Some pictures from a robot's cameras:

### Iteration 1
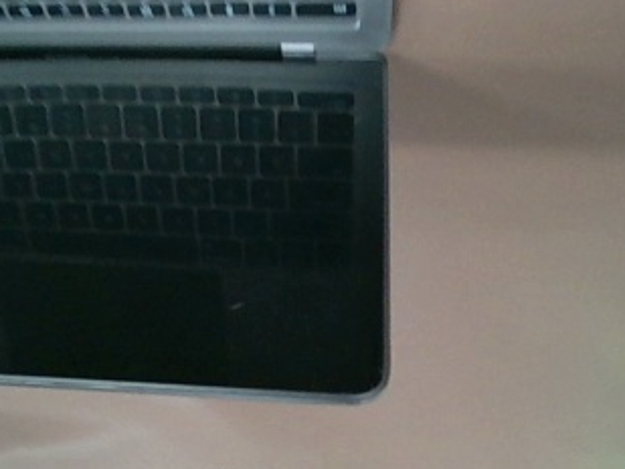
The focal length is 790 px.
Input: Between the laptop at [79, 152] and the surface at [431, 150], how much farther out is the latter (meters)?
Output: 0.10 meters more distance.

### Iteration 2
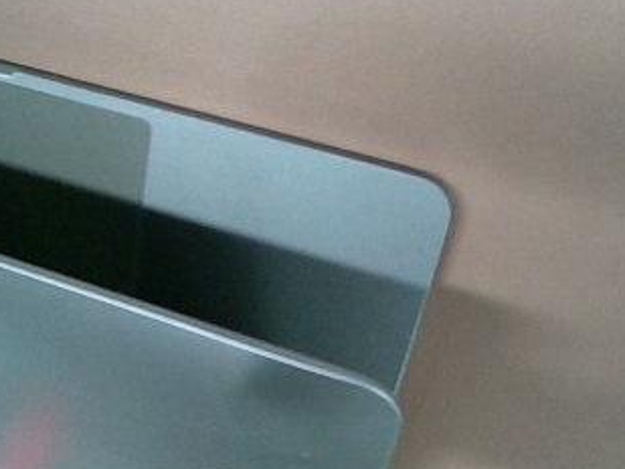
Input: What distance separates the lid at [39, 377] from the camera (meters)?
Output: 0.17 meters or so.
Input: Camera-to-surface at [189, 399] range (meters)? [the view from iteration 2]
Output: 0.16 meters or so.
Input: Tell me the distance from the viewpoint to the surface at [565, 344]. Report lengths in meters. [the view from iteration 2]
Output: It's 0.22 meters away.
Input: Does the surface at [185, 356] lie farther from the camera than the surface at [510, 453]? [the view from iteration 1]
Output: No
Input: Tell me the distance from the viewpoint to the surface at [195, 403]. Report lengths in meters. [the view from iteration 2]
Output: Roughly 0.16 meters.
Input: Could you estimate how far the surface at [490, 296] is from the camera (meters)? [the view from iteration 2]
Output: 0.22 meters, roughly.
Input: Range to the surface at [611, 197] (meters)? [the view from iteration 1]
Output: I'd estimate 0.41 meters.
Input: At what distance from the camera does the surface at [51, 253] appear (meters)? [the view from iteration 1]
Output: The depth is 0.25 meters.
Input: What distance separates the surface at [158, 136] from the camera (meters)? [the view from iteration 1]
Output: That's 0.31 meters.
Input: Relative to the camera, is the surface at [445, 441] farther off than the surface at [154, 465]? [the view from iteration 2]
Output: Yes
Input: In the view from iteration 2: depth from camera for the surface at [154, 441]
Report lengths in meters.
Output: 0.17 meters, roughly.
